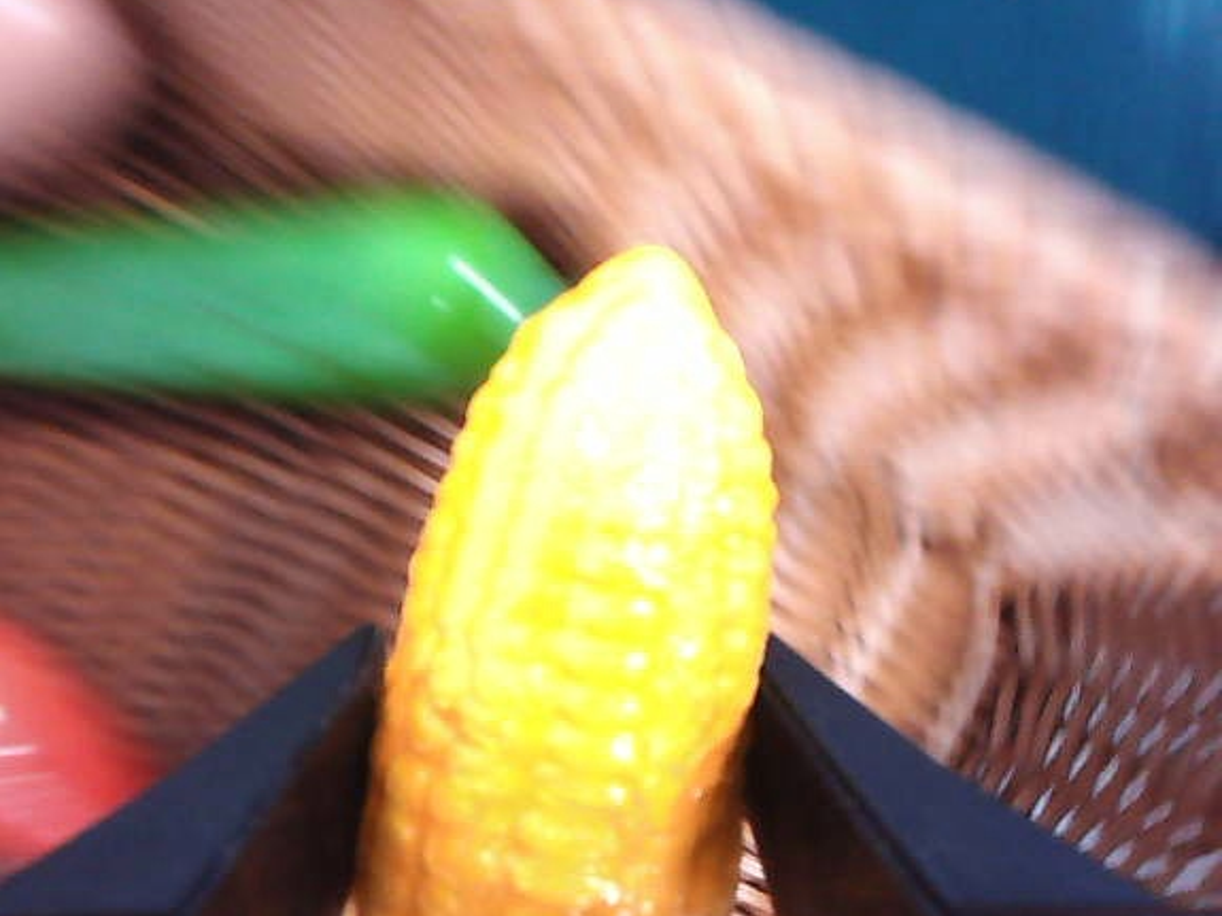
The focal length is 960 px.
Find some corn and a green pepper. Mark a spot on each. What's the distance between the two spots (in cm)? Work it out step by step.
Corn: pixel (572, 674), depth ≈ 8.6 cm
Green pepper: pixel (379, 292), depth ≈ 14.4 cm
Offset across the image ≈ 5.0 cm
Depth offset = 14.4 − 8.6 = 5.8 cm
Distance = √(offset across the image² + depth offset²) = √(5.0² + 5.8²) = 7.7 cm
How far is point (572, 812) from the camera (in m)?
0.084
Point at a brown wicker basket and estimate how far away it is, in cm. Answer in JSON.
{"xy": [982, 345], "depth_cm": 14.0}
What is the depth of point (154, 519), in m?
0.184
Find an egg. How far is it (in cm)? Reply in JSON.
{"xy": [5, 69], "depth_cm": 15.3}
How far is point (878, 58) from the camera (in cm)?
17.8
